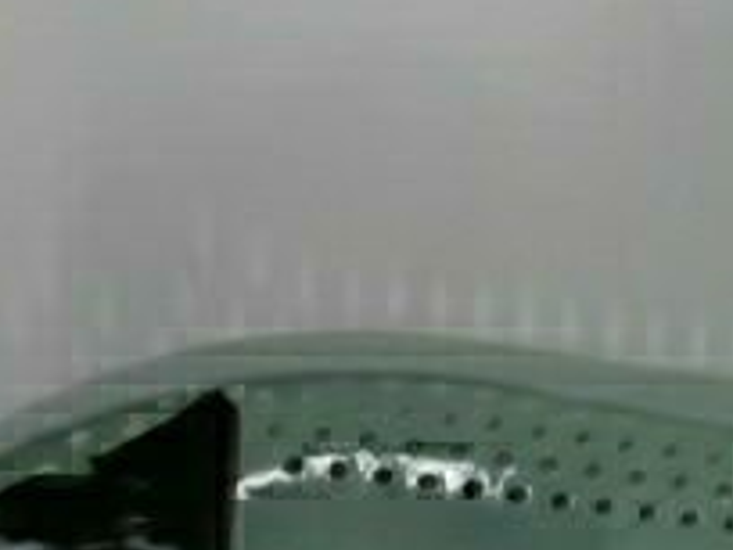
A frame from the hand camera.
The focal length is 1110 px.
So how far away from us is the spot at pixel (34, 339) in this picture?
7.4 inches

What distance is the spot at pixel (540, 260) from the camera at?
7.4 inches

Tell me the distance between the camera and the spot at pixel (407, 519).
7.8 inches

